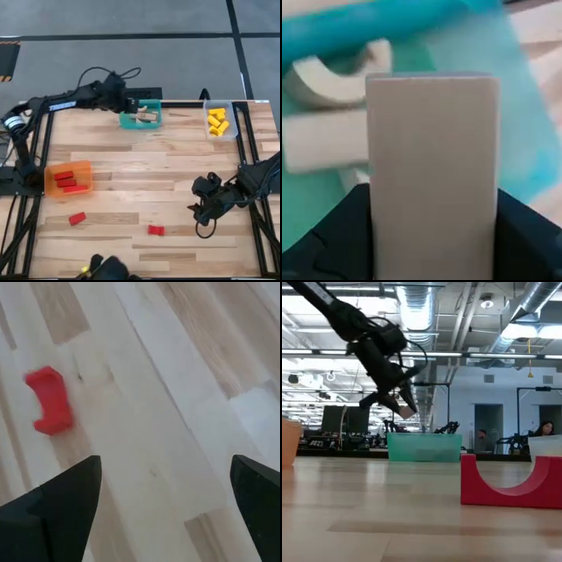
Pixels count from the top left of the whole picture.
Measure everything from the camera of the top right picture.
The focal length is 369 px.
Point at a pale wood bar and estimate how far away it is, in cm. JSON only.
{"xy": [432, 193], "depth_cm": 8.4}
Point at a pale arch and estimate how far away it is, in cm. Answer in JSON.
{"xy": [330, 80], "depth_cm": 18.7}
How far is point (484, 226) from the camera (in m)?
0.08
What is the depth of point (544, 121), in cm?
21.9
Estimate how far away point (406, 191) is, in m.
0.08
